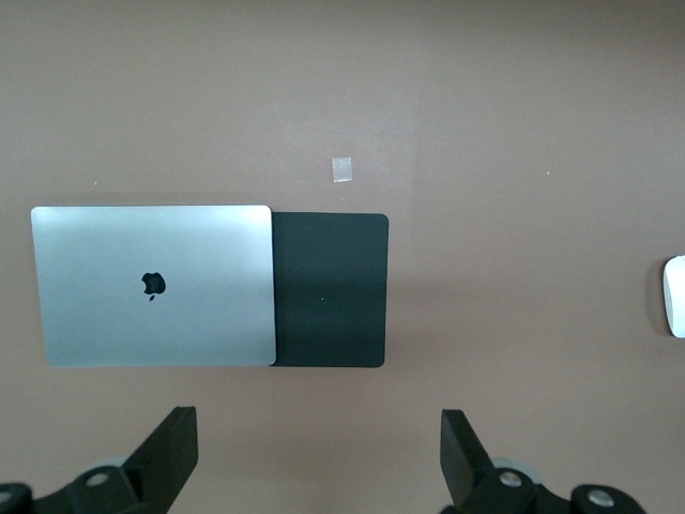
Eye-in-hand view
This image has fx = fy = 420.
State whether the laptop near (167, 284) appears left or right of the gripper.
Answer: left
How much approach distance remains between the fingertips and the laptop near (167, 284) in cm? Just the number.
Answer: 36.5
